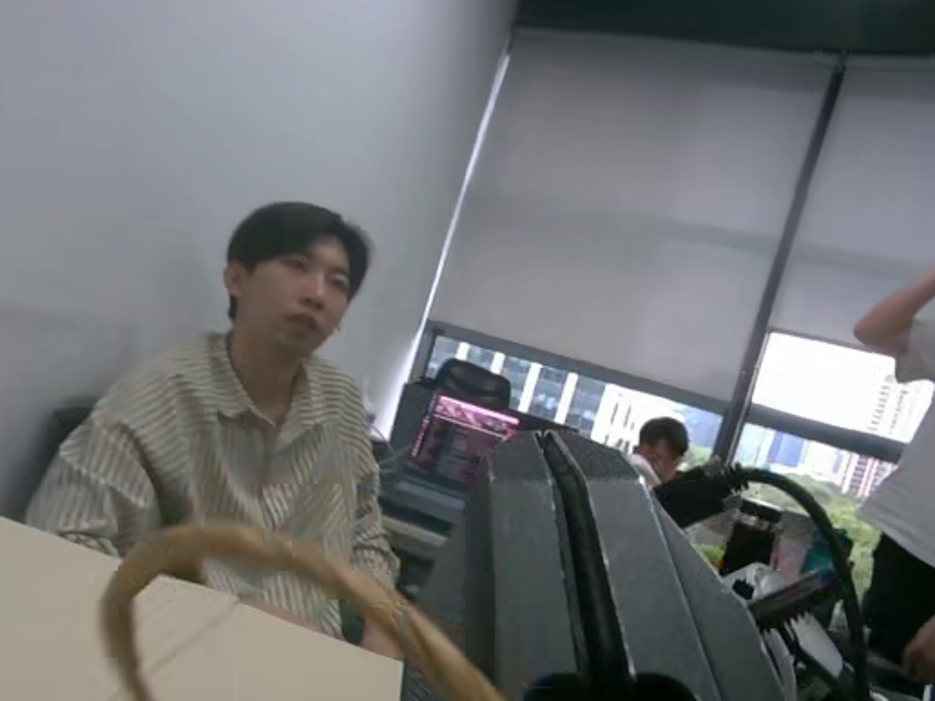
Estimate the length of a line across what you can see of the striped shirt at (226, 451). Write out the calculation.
Real span ≈ 45.2 cm
Endpoints: (72, 436), (375, 466)
Apparent span = √((375 − 72)² + (466 − 436)²) = 304 px
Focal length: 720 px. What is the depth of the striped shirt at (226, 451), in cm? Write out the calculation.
Depth = focal length × real span / apparent span = 720 × 45.2 / 304 = 107.1 cm
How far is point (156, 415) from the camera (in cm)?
101.0
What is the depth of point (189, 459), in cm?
102.6
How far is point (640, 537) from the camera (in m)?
0.072
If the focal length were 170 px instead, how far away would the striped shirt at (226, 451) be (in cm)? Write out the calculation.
Depth = focal length × real span / apparent span = 170 × 45.2 / 304 = 25.3 cm
